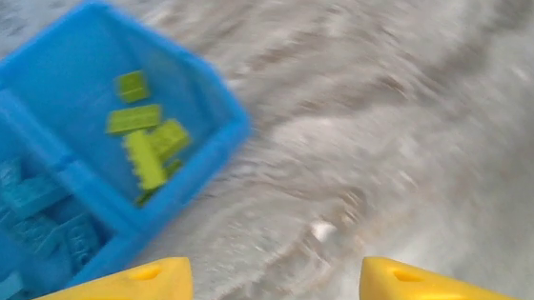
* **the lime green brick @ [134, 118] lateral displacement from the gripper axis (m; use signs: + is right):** -0.17
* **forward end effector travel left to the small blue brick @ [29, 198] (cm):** 25
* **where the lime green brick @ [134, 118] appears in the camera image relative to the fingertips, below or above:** above
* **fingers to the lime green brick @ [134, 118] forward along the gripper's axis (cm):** 35
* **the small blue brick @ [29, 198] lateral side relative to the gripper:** left
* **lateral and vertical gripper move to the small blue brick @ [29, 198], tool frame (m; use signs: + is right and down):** (-0.25, 0.15)
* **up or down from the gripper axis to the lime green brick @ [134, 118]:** down
